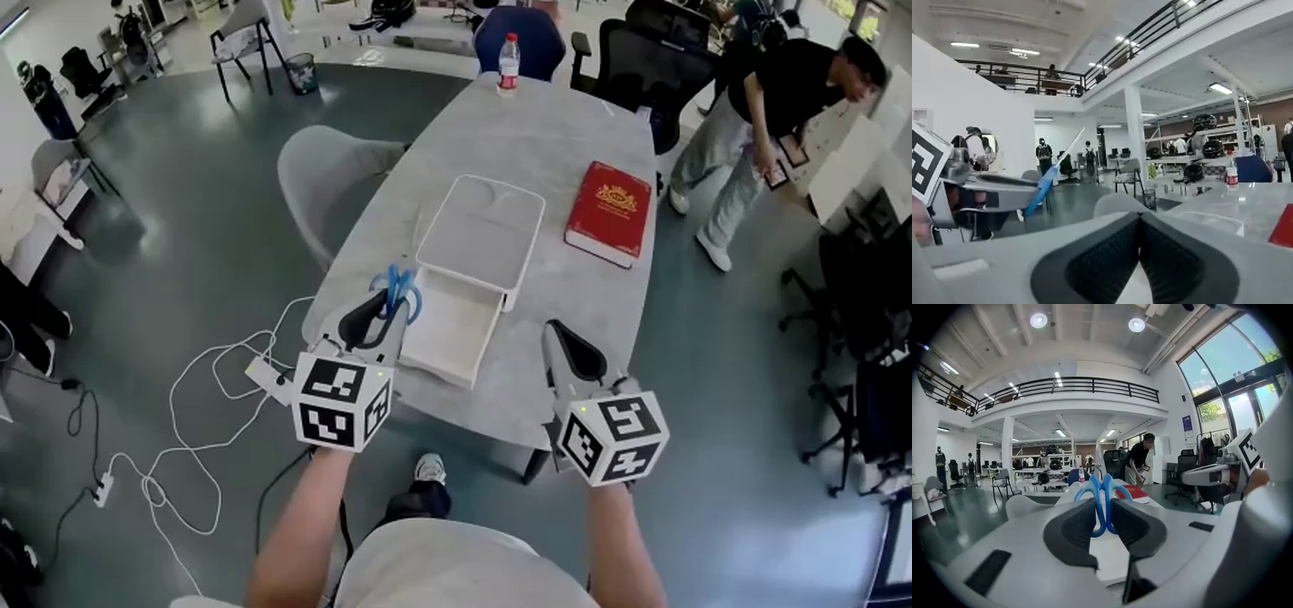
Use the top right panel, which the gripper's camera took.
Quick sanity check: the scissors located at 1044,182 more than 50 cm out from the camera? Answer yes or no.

No

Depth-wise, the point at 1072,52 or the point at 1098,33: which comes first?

point at 1098,33

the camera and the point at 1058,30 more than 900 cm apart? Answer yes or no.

No

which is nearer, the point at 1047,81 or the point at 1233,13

point at 1233,13

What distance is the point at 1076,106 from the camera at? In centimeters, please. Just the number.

542

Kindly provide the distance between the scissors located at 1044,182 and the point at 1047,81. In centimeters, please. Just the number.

571

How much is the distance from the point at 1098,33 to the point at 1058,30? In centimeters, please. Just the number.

212

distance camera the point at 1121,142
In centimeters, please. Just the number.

587

